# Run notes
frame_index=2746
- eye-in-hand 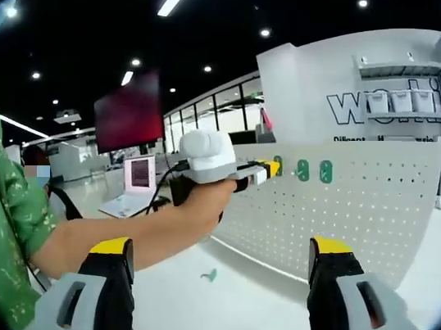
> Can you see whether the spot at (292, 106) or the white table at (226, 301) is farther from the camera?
the spot at (292, 106)
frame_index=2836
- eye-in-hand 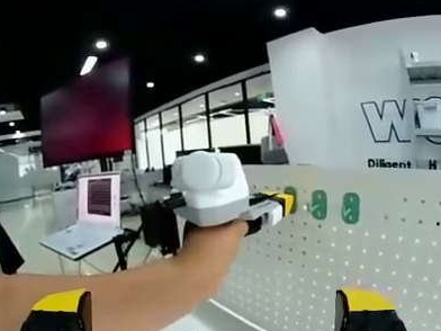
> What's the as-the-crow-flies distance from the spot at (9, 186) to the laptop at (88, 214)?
587 cm
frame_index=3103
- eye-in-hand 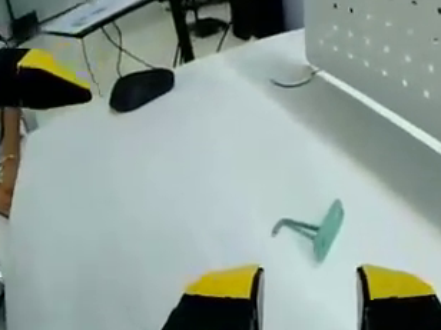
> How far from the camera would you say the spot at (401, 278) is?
8 cm
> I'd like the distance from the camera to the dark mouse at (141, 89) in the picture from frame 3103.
39 cm
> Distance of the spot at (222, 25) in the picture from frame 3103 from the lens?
296 cm
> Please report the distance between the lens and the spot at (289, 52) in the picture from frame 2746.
220 cm
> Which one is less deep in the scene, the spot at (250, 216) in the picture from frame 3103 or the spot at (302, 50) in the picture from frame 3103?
the spot at (250, 216) in the picture from frame 3103
